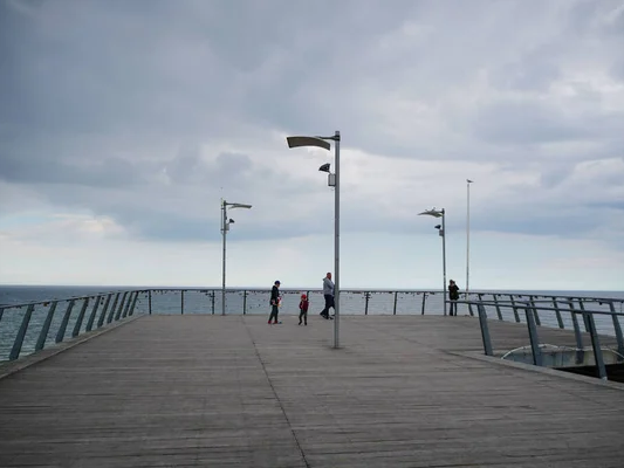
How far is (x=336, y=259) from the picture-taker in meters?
12.2

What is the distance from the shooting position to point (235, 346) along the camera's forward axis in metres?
12.0

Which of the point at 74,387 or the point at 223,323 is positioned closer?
the point at 74,387

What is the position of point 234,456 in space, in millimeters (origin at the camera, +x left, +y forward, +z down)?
(619, 4405, 1786)

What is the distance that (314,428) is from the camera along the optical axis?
17.1 ft

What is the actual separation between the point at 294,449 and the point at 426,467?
1094 mm

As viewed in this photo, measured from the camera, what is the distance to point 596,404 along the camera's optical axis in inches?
247

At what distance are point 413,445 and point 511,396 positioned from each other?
2567mm

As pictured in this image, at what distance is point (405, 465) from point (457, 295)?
72.4 feet

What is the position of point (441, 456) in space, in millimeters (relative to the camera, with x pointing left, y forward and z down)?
(-1039, 4414, 1785)

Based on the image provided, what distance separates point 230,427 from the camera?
527cm

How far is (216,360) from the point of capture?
32.1 ft

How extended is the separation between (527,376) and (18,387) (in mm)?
7055

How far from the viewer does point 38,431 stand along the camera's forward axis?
5.08m

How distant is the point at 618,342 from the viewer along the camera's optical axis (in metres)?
13.1

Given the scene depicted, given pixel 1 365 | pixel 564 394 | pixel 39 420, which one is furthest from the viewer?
pixel 1 365

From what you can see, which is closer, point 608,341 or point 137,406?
point 137,406

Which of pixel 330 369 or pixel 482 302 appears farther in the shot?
pixel 482 302

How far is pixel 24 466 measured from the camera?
163 inches

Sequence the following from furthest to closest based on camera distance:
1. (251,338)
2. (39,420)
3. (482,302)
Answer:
(251,338) > (482,302) > (39,420)

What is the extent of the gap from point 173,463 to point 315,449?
3.77ft

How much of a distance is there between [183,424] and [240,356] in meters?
5.07

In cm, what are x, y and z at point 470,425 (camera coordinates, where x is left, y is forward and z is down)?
(-154, 537, 186)
